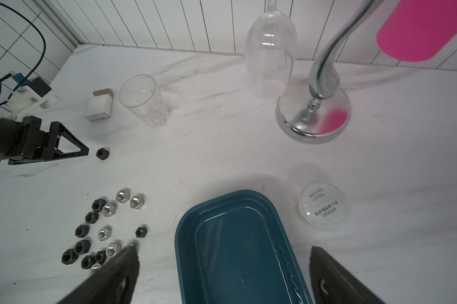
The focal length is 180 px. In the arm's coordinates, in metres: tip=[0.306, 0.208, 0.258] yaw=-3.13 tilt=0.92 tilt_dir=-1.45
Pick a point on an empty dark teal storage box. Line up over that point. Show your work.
Empty dark teal storage box: pixel (237, 257)
Going straight down, the gripper lands at: (244, 249)
Offset right in the picture ≈ -0.012 m
Offset up in the picture ≈ -0.011 m
Picture right, in the arm's axes = (cos(yaw), sin(yaw)) = (cos(-3.13), sin(-3.13)) = (-1.000, -0.012)
Picture up, in the arm's axes = (-sin(yaw), cos(yaw)) = (0.012, -1.000)
Move = offset right · picture right + offset up · picture up = -0.012 · (-1.000, -0.012) + (-0.011) · (0.012, -1.000) = (0.012, 0.011) m
Target = tip + move = (0.306, 0.208) + (0.012, 0.011) = (0.318, 0.219) m
Distance to move = √(0.012² + 0.011²) = 0.016 m
Already lined up (within 0.02 m)? 0.016 < 0.02, so yes
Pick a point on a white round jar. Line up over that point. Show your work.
White round jar: pixel (322, 208)
Going straight down, the gripper lands at: (244, 249)
Offset right in the picture ≈ 0.123 m
Offset up in the picture ≈ 0.055 m
Picture right, in the arm's axes = (cos(yaw), sin(yaw)) = (cos(-3.13), sin(-3.13)) = (-1.000, -0.012)
Picture up, in the arm's axes = (-sin(yaw), cos(yaw)) = (0.012, -1.000)
Move = offset right · picture right + offset up · picture up = 0.123 · (-1.000, -0.012) + 0.055 · (0.012, -1.000) = (-0.122, -0.056) m
Target = tip + move = (0.306, 0.208) + (-0.122, -0.056) = (0.184, 0.152) m
Distance to move = √((-0.122)² + (-0.056)²) = 0.134 m
Already lined up (within 0.02 m)? 0.134 ≥ 0.02, so no
